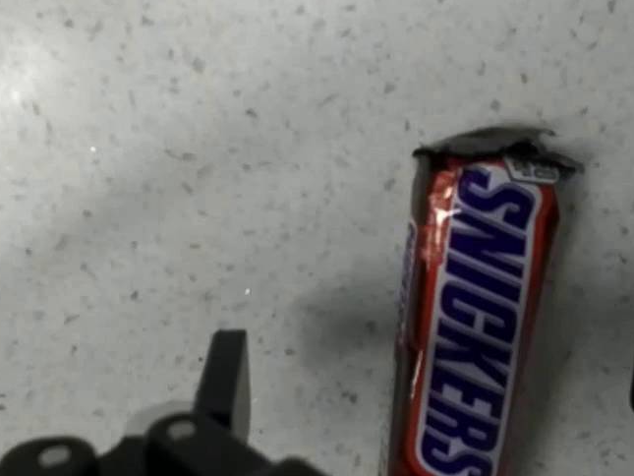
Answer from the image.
Where along the depth axis is the spot at [277, 210], counting from the camera?
=> About 0.178 meters
The spot at [499, 406] — depth?
=> About 0.163 meters
Roughly how far is the spot at [474, 24] from the spot at [547, 3] in the actual scene?
=> About 0.017 meters
